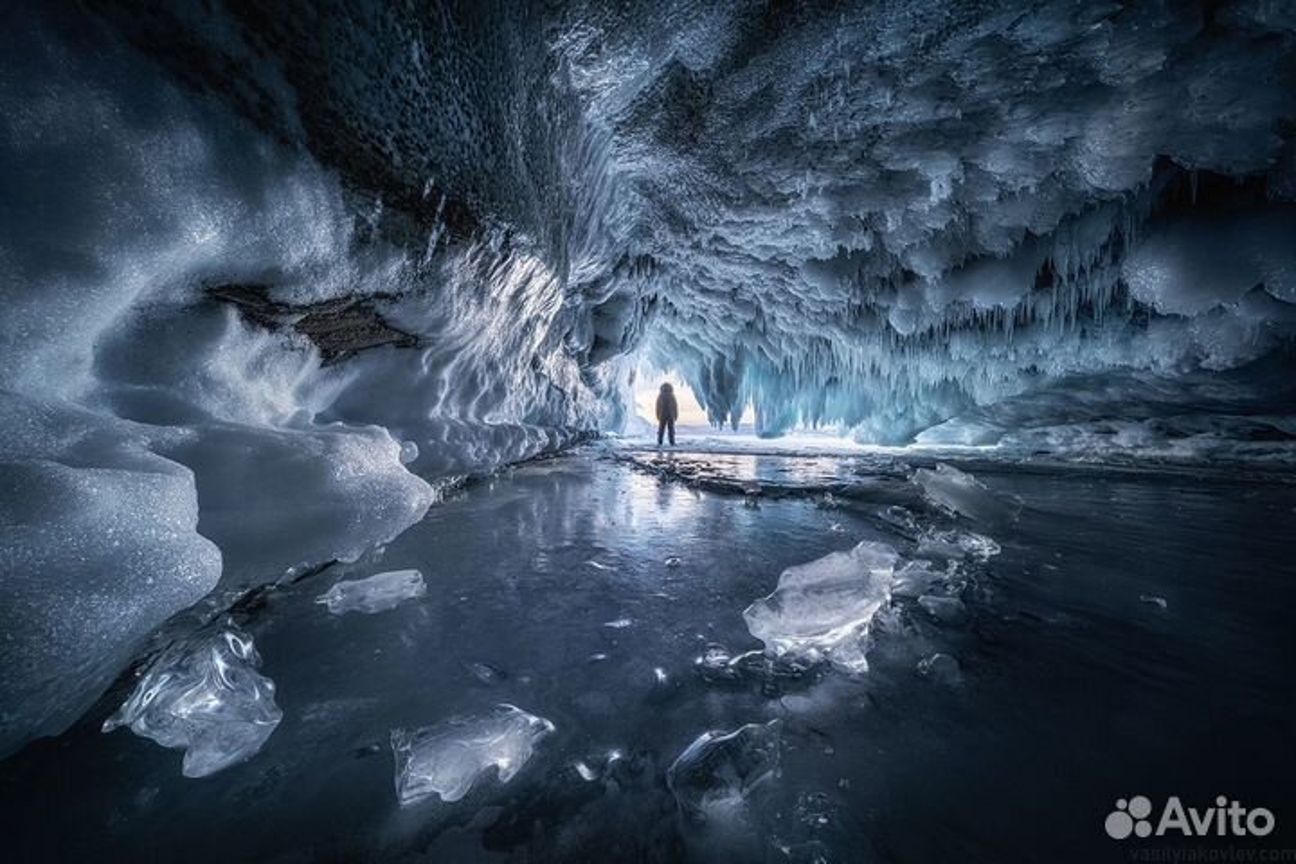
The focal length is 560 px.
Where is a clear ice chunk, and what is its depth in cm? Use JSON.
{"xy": [204, 702], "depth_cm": 83.1}
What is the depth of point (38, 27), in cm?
97.3
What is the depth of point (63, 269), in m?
1.054
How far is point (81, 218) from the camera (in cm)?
105.8
